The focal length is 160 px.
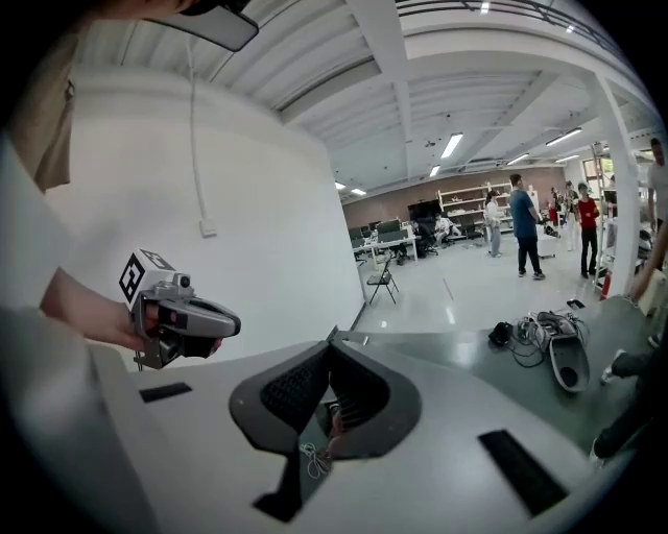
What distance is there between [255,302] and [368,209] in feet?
15.856

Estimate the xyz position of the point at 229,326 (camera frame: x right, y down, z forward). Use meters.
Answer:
(-0.123, 0.074, 0.159)

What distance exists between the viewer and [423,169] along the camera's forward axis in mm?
4273

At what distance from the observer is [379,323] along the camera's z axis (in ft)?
7.169

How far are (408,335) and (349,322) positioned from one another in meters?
0.894

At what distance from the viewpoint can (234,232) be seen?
89.5cm

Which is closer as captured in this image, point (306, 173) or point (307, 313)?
point (307, 313)

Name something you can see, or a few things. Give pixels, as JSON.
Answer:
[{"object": "coiled white cord", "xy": [312, 456]}]

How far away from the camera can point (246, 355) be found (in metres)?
0.836

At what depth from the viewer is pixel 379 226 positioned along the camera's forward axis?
4.168 meters

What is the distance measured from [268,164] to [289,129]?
75.3cm

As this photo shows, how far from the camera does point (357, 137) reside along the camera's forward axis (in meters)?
2.284

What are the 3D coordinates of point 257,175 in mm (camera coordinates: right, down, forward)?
(-596, -696, 1076)

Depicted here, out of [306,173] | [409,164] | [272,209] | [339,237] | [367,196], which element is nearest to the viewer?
[272,209]

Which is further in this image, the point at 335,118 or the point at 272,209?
the point at 335,118

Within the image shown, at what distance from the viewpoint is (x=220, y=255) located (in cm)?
80.7

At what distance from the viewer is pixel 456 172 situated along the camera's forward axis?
423.4cm

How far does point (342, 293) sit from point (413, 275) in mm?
2264
